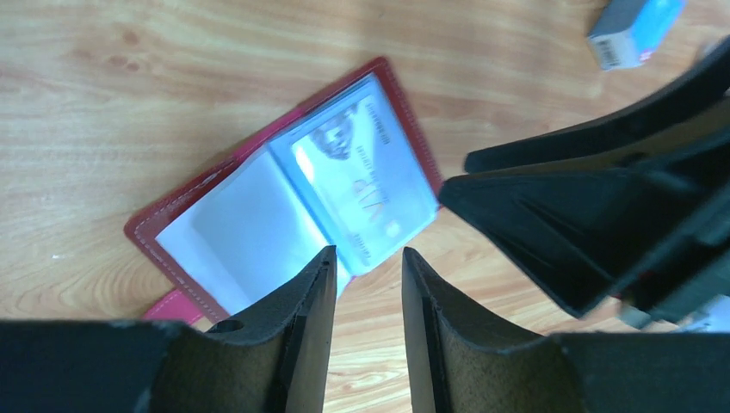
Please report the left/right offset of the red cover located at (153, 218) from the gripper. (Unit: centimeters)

left 10.1

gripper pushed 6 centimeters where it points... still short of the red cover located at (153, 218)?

no

